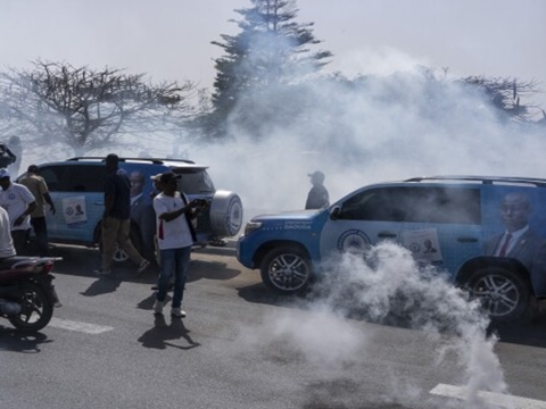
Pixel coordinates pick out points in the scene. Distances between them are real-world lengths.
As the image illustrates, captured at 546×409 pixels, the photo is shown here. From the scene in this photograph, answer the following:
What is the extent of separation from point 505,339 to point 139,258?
5068 millimetres

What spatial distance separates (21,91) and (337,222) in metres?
13.3

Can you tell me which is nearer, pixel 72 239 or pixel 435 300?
pixel 435 300

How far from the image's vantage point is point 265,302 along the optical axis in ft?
29.6

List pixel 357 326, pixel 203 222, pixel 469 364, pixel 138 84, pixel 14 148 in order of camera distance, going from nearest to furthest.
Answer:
pixel 469 364 → pixel 357 326 → pixel 203 222 → pixel 14 148 → pixel 138 84

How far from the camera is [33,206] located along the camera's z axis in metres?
9.32

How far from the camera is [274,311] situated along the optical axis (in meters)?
8.51

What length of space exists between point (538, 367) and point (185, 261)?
3478 mm

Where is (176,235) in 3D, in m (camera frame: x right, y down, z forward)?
(-0.97, 0.32, 7.94)

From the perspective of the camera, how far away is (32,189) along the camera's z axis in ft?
34.9

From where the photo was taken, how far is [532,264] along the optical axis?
801 cm

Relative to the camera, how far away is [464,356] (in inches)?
265

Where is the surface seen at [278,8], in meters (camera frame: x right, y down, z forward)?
(0.13, -5.20, 20.94)

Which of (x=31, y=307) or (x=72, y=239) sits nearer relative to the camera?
(x=31, y=307)

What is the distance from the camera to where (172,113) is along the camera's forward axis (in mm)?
21213

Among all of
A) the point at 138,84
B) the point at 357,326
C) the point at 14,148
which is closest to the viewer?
the point at 357,326

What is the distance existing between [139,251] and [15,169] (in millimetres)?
8207

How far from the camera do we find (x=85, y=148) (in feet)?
66.1

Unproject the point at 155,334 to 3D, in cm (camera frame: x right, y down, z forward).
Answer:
(-110, 121, 731)

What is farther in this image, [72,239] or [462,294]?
[72,239]

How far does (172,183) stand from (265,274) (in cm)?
202

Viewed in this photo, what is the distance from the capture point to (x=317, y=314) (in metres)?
8.41

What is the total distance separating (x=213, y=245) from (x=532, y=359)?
583 cm
